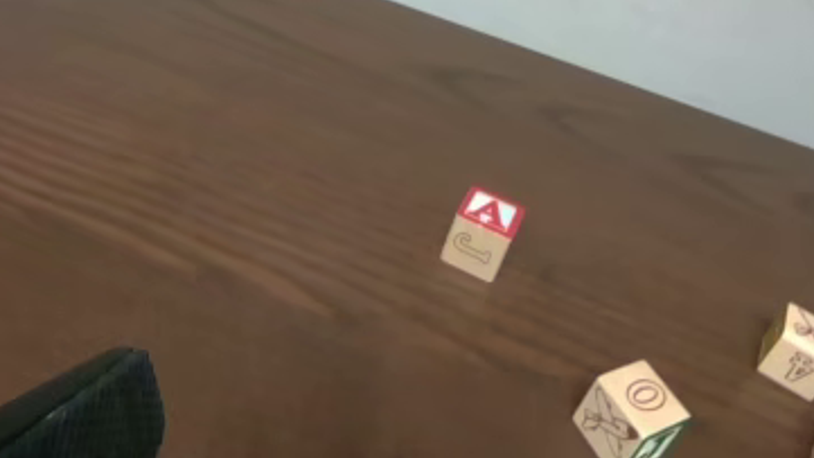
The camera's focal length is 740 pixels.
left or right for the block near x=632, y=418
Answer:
Right
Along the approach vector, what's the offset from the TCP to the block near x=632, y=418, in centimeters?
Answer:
13.6 centimeters
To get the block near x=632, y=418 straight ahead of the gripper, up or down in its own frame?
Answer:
Down
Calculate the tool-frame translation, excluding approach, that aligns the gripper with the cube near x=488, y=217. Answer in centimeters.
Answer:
Left by 0.1 centimeters; down by 12.6 centimeters
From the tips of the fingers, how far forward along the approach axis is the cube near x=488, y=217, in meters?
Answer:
0.235 meters
